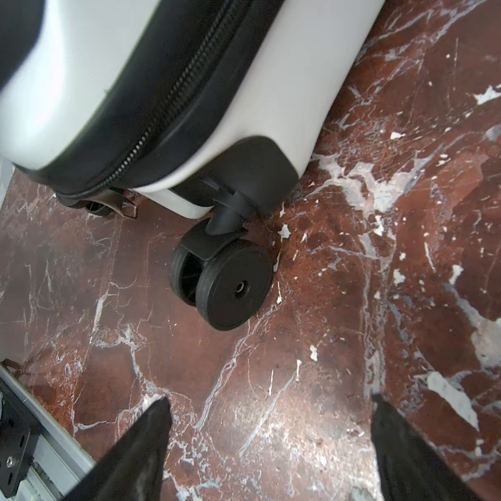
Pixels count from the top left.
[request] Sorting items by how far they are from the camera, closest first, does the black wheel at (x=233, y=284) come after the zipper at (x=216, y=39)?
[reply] yes
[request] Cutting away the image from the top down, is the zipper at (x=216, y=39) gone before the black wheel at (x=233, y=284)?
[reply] yes
